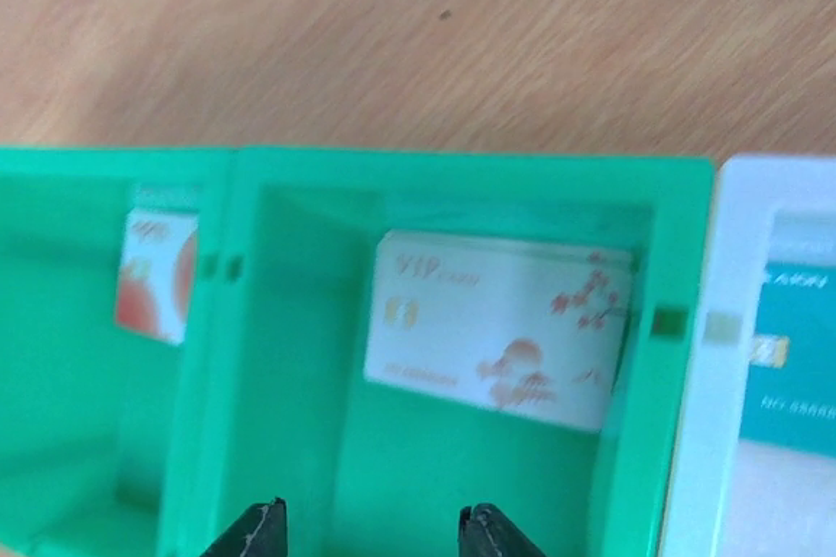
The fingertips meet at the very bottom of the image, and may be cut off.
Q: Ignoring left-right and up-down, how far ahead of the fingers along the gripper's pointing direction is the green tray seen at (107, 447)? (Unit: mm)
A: 145 mm
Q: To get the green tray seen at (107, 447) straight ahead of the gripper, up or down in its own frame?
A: down
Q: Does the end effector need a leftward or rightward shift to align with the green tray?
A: left
